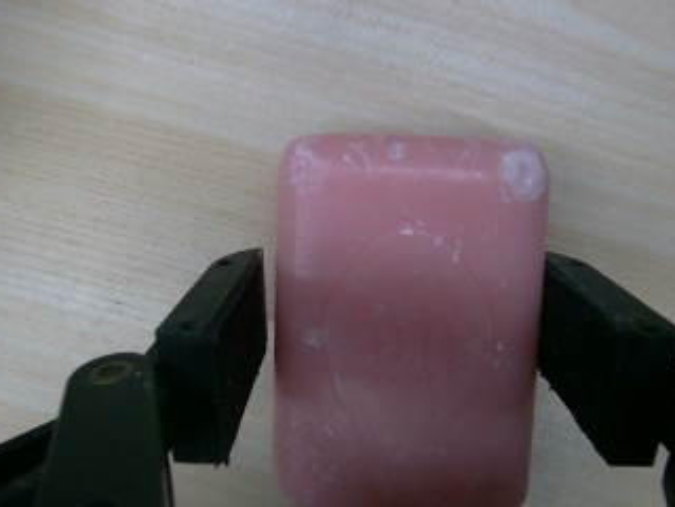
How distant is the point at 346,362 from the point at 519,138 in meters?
0.068

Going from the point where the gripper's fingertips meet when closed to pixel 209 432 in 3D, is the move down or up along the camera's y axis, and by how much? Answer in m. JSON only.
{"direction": "down", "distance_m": 0.020}

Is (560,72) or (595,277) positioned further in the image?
(560,72)

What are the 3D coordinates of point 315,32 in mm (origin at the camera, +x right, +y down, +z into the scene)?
(-5, -53, 110)

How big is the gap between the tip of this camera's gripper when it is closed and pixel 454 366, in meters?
0.037

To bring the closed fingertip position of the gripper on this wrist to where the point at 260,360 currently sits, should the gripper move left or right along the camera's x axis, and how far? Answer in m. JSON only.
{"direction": "left", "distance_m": 0.028}

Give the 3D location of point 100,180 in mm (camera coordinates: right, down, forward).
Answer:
(-60, -18, 118)

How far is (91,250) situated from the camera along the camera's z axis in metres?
0.119

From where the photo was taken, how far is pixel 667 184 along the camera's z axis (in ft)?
0.345

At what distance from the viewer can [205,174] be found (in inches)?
4.53

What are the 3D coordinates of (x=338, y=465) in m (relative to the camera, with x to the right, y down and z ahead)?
(0.000, 0.037, 0.081)

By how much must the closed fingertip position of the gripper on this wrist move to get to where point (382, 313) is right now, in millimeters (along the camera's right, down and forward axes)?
(-5, 4, -34)

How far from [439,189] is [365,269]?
0.71 inches

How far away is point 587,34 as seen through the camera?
0.104 m

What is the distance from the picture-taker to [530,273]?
78 mm

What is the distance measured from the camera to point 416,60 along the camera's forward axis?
108mm

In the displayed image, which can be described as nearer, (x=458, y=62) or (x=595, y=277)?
(x=595, y=277)

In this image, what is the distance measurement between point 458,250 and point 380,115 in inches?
1.89

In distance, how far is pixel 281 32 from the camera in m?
0.110

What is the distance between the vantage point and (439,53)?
10.8 cm

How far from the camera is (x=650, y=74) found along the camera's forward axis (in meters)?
0.104

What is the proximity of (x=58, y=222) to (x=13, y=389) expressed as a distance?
47 mm

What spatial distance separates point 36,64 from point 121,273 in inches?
2.21

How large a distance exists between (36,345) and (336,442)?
0.294 feet
